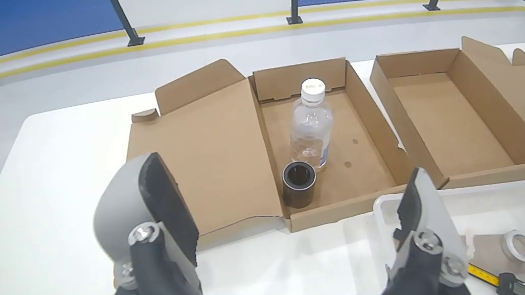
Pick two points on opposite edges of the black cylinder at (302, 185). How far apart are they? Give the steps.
Physical size ≈ 4.7 cm
Endpoints: (282, 185), (315, 185)
Apparent size = 315 - 282 = 33 px
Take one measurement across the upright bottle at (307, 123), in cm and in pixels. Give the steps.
Physical size ≈ 5.9 cm
Endpoints: (291, 122), (332, 126)
Apparent size = √((332 - 291)² + (126 - 122)²) = 41 px
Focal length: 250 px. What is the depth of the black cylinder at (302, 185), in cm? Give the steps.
Distance = focal length × physical size / apparent size = 250 × 4.7 / 33 = 35.6 cm
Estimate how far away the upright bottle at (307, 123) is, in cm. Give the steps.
Distance = focal length × physical size / apparent size = 250 × 5.9 / 41 = 36.0 cm
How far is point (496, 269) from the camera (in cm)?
35.2
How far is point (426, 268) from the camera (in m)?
0.076
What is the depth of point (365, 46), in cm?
207.6
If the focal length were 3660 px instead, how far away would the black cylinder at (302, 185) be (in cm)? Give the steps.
Distance = focal length × physical size / apparent size = 3660 × 4.7 / 33 = 521.3 cm
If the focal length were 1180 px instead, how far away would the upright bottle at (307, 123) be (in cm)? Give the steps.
Distance = focal length × physical size / apparent size = 1180 × 5.9 / 41 = 169.8 cm
